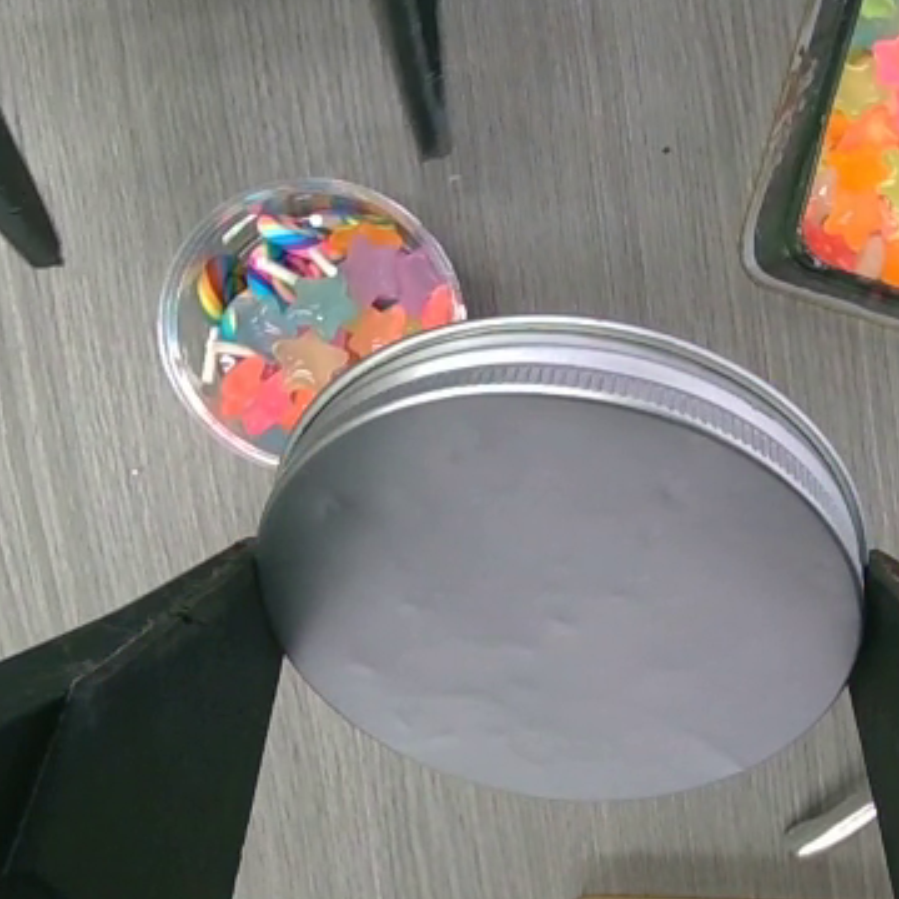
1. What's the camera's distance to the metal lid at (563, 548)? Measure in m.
0.123 m
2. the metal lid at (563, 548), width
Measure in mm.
76 mm
